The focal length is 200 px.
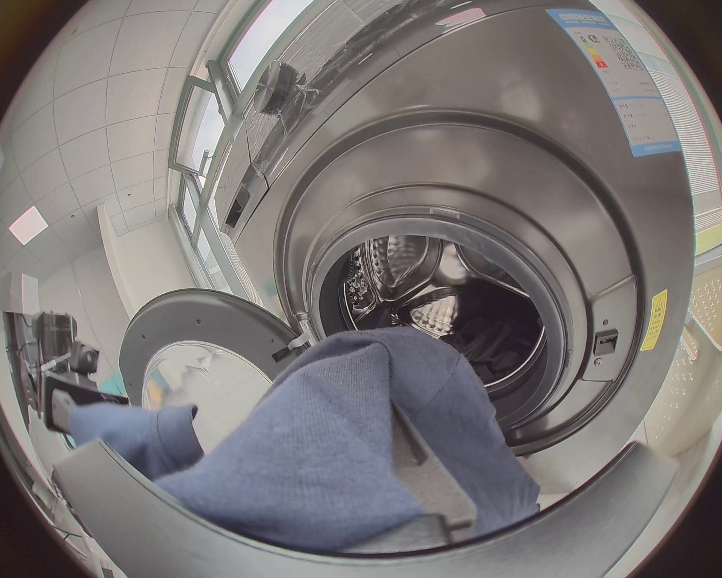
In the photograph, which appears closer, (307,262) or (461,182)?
(461,182)

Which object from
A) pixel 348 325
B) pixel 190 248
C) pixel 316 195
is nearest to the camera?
pixel 316 195

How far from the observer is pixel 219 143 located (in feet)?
3.978

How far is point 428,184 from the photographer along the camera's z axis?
0.439 ft

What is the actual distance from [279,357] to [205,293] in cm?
16.9

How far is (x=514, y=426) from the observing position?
18.0 cm

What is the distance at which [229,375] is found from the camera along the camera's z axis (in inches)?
10.57

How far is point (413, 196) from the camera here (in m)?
0.145

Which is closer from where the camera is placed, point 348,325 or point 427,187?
point 427,187

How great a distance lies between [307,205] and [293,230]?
0.045 meters

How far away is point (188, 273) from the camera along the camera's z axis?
8.105 feet

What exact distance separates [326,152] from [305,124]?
3.7 centimetres

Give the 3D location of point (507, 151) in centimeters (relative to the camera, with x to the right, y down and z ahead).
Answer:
(9.3, -8.9, 9.0)

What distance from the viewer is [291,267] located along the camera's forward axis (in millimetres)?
279

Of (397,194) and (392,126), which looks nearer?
(392,126)

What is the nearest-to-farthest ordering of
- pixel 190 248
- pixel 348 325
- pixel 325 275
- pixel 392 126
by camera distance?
pixel 392 126
pixel 325 275
pixel 348 325
pixel 190 248

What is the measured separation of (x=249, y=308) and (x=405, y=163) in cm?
29.9

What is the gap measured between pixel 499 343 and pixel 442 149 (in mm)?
306

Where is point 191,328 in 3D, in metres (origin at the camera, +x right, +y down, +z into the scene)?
(-0.281, 0.065, 0.256)

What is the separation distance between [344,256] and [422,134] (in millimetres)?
143

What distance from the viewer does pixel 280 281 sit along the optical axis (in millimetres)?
314

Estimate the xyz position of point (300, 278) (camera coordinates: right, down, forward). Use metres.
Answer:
(-0.091, -0.016, 0.281)

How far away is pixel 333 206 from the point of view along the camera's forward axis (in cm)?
18.9
